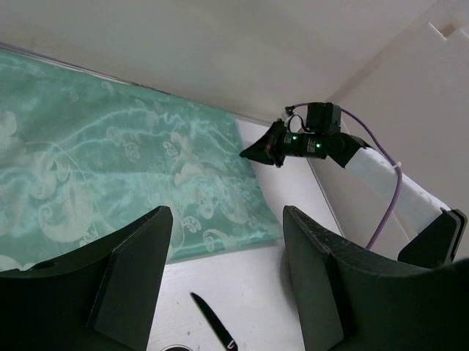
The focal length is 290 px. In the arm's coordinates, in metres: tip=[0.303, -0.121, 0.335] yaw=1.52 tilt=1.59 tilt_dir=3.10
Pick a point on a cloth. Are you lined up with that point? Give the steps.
Cloth: at (98, 151)
Spot straight below the gripper: (76, 331)
Offset right in the image ≈ -0.057 m, after correcting for the viewing angle (in raw pixels, the point is right of the landing spot)
Offset up in the image ≈ 0.272 m
Image right, in the arm's axes = (cos(yaw), sin(yaw)) = (cos(1.52), sin(1.52)) = (0.051, 0.999)
Image up, in the arm's axes = (-sin(yaw), cos(yaw)) = (-0.999, 0.051)
Move = offset right × image right + offset up × image up = -0.057 × (0.051, 0.999) + 0.272 × (-0.999, 0.051) = (-0.275, -0.043) m
Goal = tip + move = (0.303, -0.121) + (-0.275, -0.043) = (0.028, -0.164) m
Distance to move = √((-0.275)² + (-0.043)²) = 0.278 m
Lined up (within 0.02 m)? 0.278 ≥ 0.02, so no
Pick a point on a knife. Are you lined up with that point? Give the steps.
Knife: at (220, 330)
Spot straight below the gripper: (76, 331)
Offset right in the image ≈ 0.215 m
Offset up in the image ≈ 0.028 m
Image right, in the arm's axes = (cos(yaw), sin(yaw)) = (cos(1.52), sin(1.52)) = (0.051, 0.999)
Image up, in the arm's axes = (-sin(yaw), cos(yaw)) = (-0.999, 0.051)
Move = offset right × image right + offset up × image up = 0.215 × (0.051, 0.999) + 0.028 × (-0.999, 0.051) = (-0.017, 0.216) m
Goal = tip + move = (0.303, -0.121) + (-0.017, 0.216) = (0.286, 0.095) m
Distance to move = √((-0.017)² + 0.216²) = 0.217 m
Lined up (within 0.02 m)? 0.217 ≥ 0.02, so no
